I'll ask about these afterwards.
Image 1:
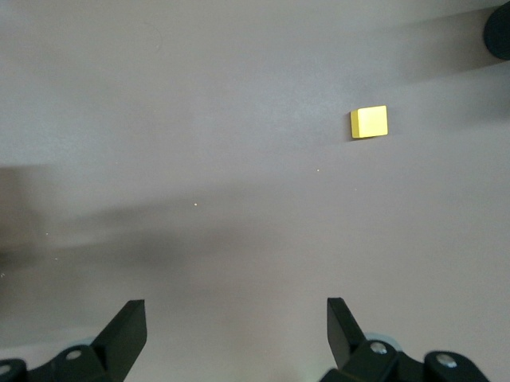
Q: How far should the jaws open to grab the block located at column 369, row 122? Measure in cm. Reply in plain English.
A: The block located at column 369, row 122 measures 6.2 cm across.
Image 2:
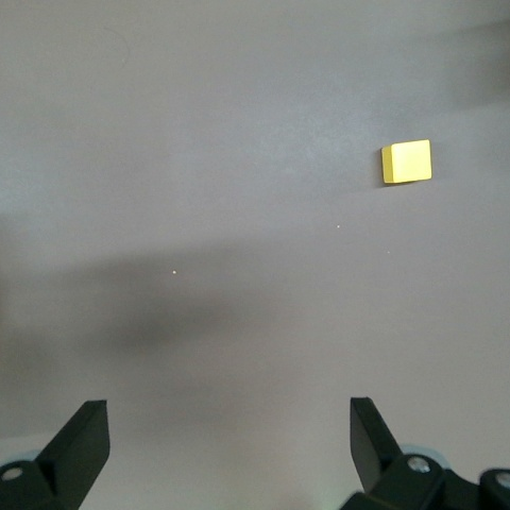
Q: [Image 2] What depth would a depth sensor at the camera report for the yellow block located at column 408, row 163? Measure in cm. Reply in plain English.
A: The distance from the camera to the yellow block located at column 408, row 163 is 52.7 cm.
